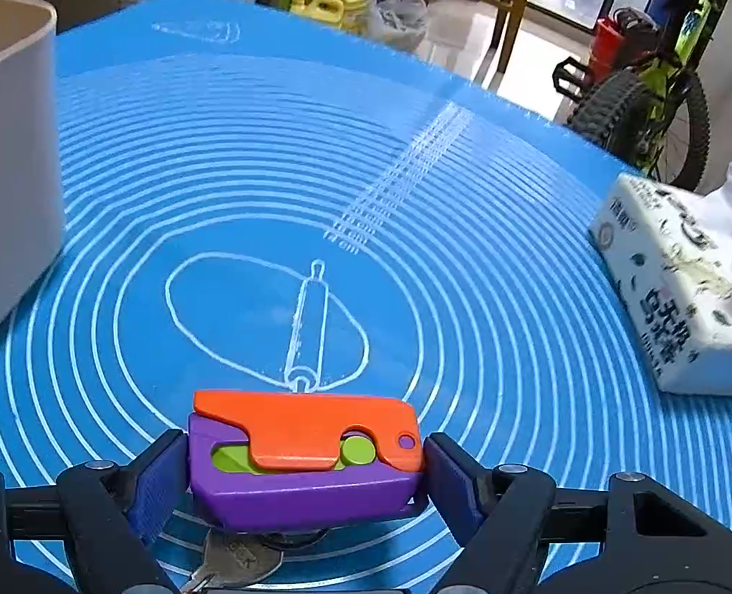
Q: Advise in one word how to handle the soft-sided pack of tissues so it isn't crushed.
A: Gently
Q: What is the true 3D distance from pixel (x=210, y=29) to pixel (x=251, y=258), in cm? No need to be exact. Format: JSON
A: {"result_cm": 31}
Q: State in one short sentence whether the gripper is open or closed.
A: The gripper is closed around an orange and purple plastic object.
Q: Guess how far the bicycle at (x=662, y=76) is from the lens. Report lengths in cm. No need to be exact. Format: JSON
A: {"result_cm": 74}
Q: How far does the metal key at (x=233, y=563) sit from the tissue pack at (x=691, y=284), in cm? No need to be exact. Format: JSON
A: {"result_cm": 25}
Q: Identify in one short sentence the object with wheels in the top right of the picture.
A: It is a bicycle.
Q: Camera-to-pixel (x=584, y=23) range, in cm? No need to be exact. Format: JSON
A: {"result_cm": 253}
